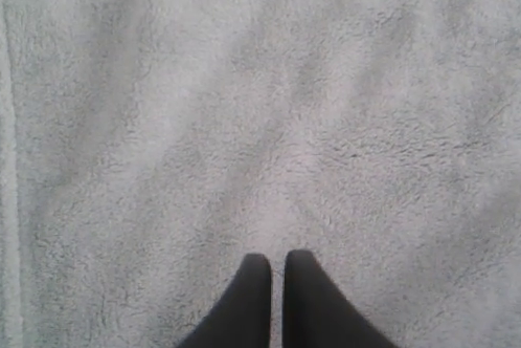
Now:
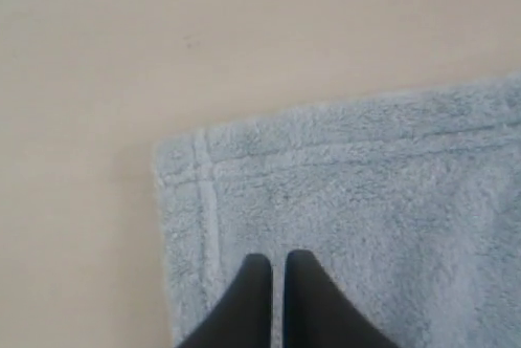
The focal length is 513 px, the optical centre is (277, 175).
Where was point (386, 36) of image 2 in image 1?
out of view
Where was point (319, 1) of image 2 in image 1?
out of view
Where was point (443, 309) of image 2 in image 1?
[172, 52]
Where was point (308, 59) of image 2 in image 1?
out of view
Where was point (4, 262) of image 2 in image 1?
out of view
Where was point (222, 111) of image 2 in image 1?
out of view
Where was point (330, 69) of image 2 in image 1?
out of view
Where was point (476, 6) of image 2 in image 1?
out of view
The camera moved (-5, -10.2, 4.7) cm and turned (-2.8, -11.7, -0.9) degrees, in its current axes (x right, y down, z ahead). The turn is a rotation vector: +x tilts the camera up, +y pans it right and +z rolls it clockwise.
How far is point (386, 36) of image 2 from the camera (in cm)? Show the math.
Match in image 1: out of view, so can't triangulate
Depth ≈ 19.5 cm
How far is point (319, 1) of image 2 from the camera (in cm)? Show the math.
Match in image 1: out of view, so can't triangulate
Depth ≈ 20.4 cm
